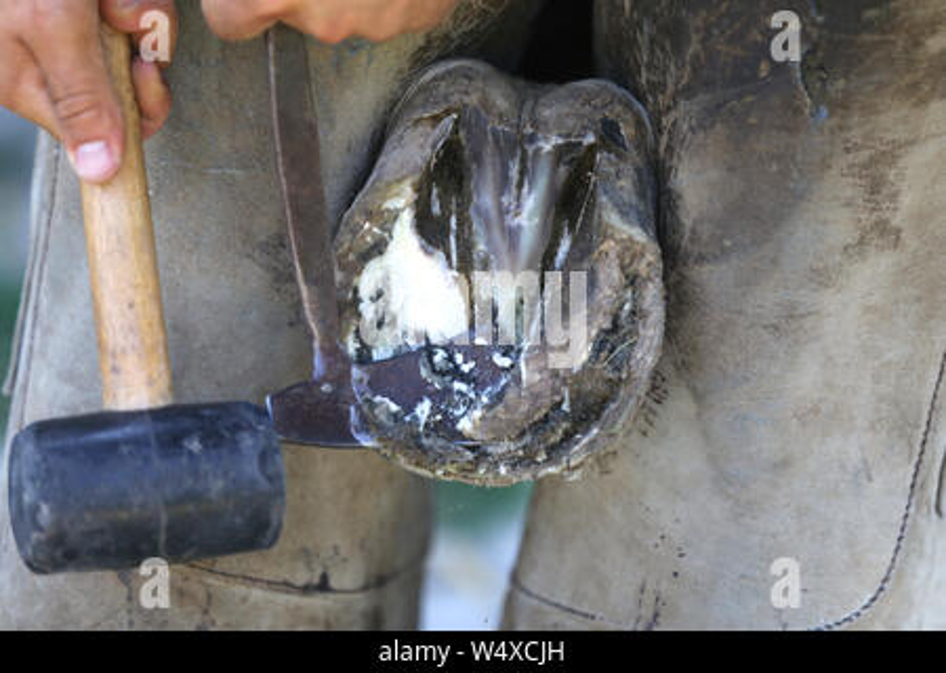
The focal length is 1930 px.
Input: The wooden handle is how far from the camera?
Output: Estimated at 74.3 centimeters.
Input: For this image, determine the depth of the rubber mallet.
Output: It's about 71.3 centimeters away.
Input: What is the distance between the camera and pixel (x=865, y=137)?
Output: 73.6 centimeters from the camera.
Input: How far is pixel (x=36, y=482) from me, looking through this camera?
Output: That's 69.8 centimeters.
Input: Camera-to-pixel (x=486, y=394) range?
Output: About 75.0 centimeters.
Input: Work out how far pixel (x=926, y=118) is from the camera's viewpoint.
Output: About 73.3 centimeters from the camera.
Input: Straight-line distance, the rubber mallet at (x=139, y=432) to the wooden handle at (x=125, y=261)?
Output: Roughly 7.2 centimeters.
